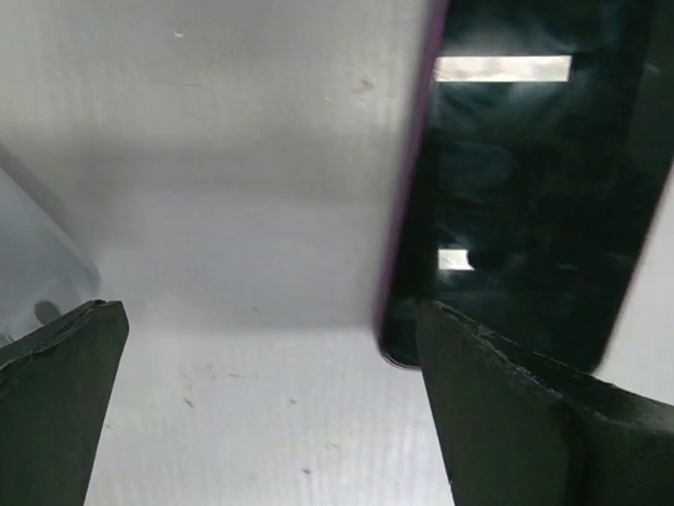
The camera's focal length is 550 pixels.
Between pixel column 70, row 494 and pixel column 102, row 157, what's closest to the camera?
Pixel column 70, row 494.
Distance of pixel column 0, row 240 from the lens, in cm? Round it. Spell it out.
Sixteen centimetres.
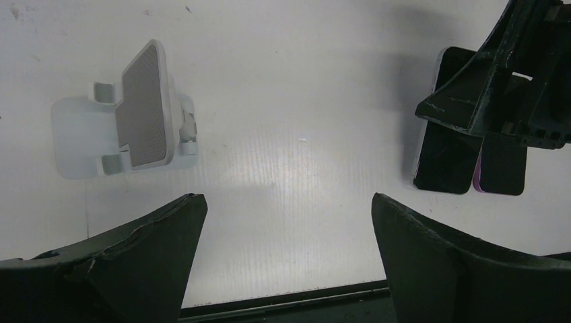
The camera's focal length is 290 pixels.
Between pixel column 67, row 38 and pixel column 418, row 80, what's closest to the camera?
Pixel column 67, row 38.
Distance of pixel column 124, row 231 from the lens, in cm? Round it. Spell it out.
Nine centimetres.
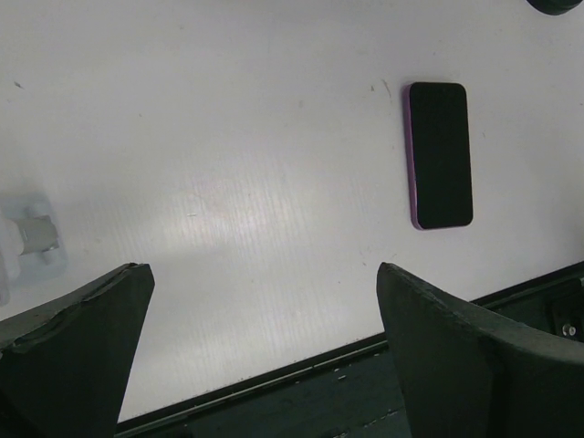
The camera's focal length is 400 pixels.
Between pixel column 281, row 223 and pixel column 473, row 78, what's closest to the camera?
Pixel column 281, row 223.
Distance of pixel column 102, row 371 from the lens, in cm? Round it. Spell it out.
Ten centimetres.
